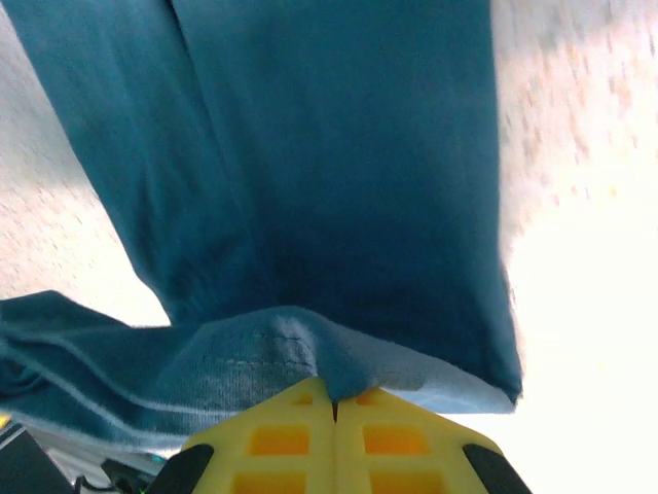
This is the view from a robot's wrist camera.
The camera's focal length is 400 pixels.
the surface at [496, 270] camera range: 16.0cm
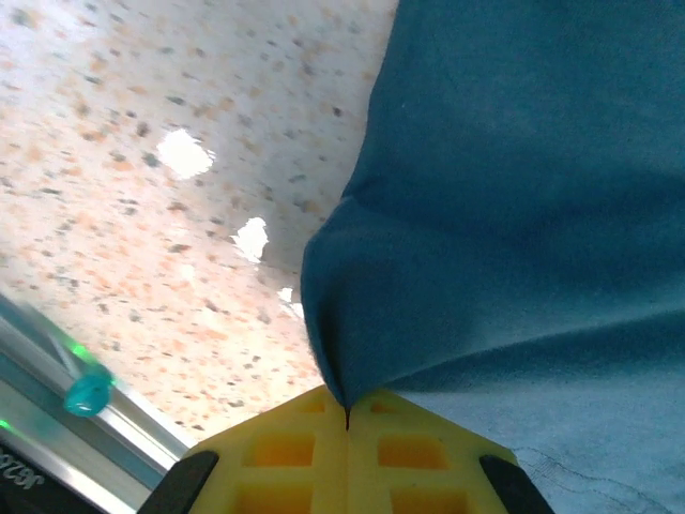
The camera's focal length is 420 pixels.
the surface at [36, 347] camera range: 14.5cm
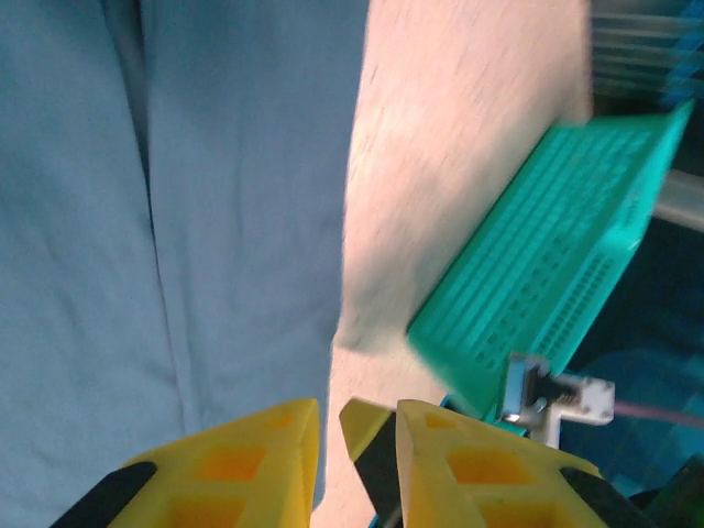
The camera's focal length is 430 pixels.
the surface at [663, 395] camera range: 52.2cm
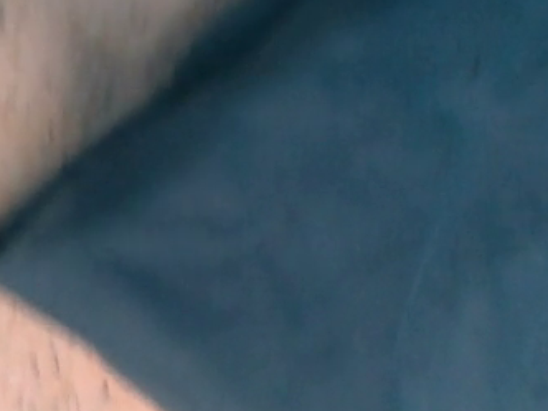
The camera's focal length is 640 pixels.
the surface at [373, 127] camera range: 14.8cm
